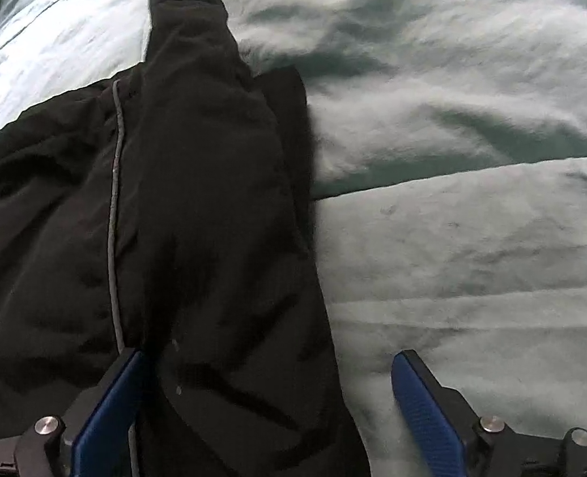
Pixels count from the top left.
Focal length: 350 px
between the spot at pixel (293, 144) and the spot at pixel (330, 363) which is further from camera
spot at pixel (293, 144)

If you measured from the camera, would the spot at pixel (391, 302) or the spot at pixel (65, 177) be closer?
spot at pixel (391, 302)

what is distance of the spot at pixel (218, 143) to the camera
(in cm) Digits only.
11.7

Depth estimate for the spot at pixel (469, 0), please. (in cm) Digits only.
10.9

